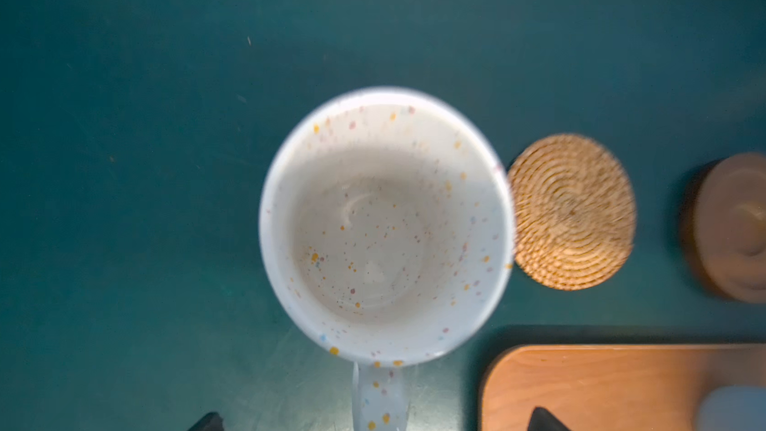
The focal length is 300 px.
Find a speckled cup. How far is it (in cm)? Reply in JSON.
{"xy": [387, 225], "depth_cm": 19.5}
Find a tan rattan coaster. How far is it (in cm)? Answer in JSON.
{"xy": [571, 211], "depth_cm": 21.8}
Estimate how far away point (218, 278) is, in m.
0.19
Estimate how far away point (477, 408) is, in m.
0.20
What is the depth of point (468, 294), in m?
0.11
